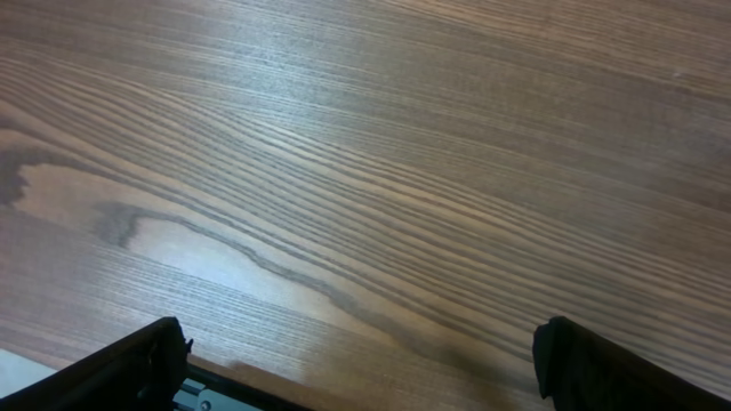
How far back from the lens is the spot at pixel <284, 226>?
It's 32.2 cm away.

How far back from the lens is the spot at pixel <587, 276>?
It's 29.5 cm away.

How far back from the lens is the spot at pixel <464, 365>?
It's 31.2 cm away.

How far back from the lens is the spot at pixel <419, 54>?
It's 29.9 cm away.

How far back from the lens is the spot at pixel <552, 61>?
It's 28.7 cm away.

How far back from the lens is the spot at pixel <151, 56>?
It's 32.6 cm away.

